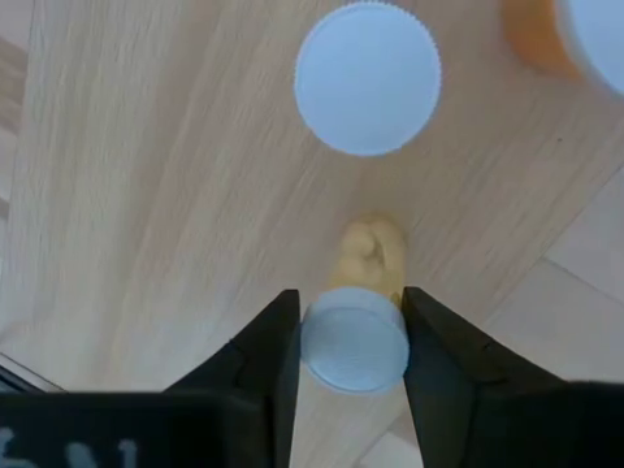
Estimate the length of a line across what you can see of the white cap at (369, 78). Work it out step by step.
Real size ≈ 2.6 cm
Opposite edges: (295, 78), (440, 78)
Apparent size = 440 − 295 = 145 px
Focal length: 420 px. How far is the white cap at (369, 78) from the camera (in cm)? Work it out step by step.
Distance = focal length × real size ÷ apparent size = 420 × 2.6 ÷ 145 = 7.5 cm
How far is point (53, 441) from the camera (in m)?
0.04
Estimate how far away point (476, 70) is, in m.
0.12
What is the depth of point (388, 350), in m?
0.09
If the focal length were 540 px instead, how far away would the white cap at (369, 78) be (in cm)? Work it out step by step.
Distance = focal length × real size ÷ apparent size = 540 × 2.6 ÷ 145 = 9.7 cm
